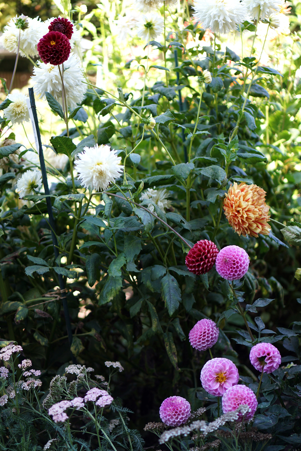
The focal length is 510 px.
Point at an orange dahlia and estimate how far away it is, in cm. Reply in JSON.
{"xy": [247, 209], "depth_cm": 81.8}
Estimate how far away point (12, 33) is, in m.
0.967
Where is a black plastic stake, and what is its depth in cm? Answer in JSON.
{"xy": [51, 216], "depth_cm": 93.7}
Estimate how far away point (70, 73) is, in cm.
89.5
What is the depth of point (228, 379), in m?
0.750
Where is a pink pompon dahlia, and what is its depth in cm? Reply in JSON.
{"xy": [219, 375], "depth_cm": 74.6}
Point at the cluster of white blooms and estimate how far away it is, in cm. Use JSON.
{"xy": [204, 425], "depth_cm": 66.8}
